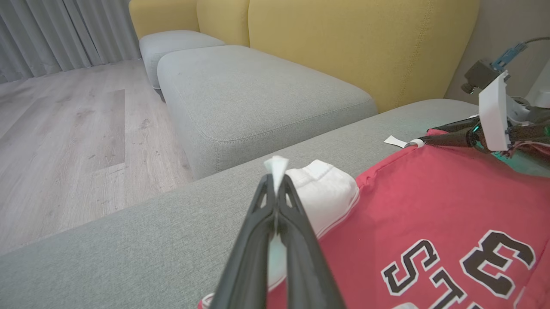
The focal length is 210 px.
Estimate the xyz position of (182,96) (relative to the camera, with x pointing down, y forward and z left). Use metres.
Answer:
(-0.215, 0.668, 0.296)

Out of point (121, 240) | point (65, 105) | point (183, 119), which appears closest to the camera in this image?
point (121, 240)

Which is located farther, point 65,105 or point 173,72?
point 65,105

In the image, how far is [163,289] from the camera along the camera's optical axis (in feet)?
0.588

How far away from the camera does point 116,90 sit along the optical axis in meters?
1.726

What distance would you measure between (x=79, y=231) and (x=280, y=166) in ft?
0.999

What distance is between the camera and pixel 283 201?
0.276ft

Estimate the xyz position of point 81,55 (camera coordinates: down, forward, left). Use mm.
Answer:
(-1314, 2419, 2339)

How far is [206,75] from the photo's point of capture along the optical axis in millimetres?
736

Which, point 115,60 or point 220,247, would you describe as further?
point 115,60

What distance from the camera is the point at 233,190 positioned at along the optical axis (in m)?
0.284

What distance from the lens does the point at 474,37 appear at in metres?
0.653

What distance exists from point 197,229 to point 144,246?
55 mm

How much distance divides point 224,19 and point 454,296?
1919mm

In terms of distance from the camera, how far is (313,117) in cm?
54.0

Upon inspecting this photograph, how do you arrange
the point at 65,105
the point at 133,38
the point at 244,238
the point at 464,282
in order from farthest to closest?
1. the point at 133,38
2. the point at 65,105
3. the point at 464,282
4. the point at 244,238

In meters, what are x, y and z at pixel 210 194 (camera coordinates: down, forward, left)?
(0.041, 0.281, 0.086)

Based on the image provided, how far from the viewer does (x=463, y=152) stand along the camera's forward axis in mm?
307

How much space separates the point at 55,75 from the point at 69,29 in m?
0.561

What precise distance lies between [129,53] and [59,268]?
3.365m

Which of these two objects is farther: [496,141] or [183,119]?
[183,119]

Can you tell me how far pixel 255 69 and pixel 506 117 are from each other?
0.685 meters

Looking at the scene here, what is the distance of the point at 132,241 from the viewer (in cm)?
22.5
